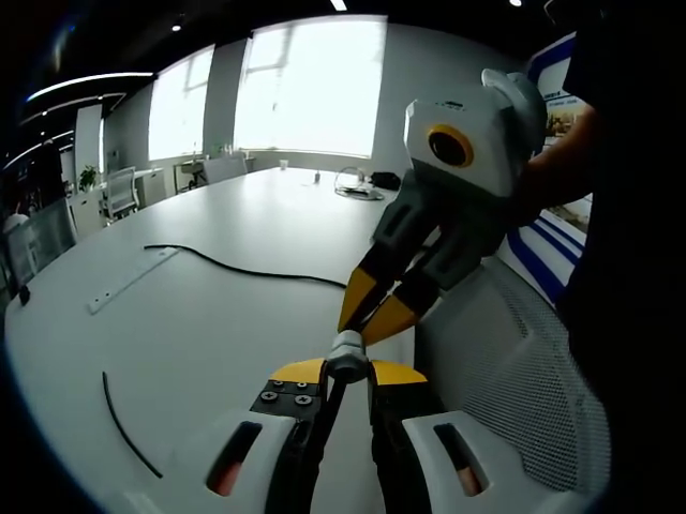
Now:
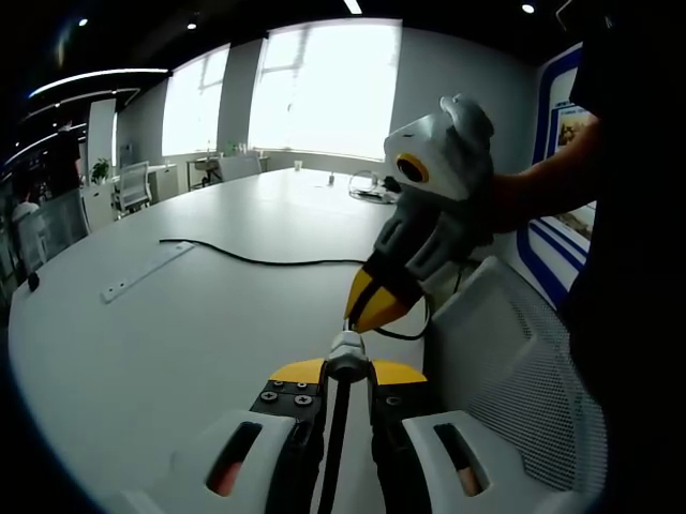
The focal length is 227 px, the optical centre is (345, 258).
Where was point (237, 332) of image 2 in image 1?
[223, 340]
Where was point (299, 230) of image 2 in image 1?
[285, 231]
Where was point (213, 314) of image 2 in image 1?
[199, 322]
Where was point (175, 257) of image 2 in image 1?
[159, 263]
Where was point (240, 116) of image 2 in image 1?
[225, 117]
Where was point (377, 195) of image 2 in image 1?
[364, 191]
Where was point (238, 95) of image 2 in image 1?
[223, 96]
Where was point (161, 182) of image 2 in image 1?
[148, 187]
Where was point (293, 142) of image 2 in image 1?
[278, 142]
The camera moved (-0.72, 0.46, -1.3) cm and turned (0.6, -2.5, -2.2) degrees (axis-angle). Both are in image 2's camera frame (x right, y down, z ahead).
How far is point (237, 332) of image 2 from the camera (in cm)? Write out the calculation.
In image 1: (223, 340)
Lens distortion: too large to triangulate
Depth by eye: about 30.0 cm
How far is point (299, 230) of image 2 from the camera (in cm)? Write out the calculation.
In image 1: (285, 231)
Lens distortion: small
Corrected for the turn = (285, 231) rotated by (-0.6, 2.5, 2.2) degrees = (297, 232)
Shift in x = 297 - 299 = -2 px, too small to triangulate
Depth by eye: about 66.1 cm
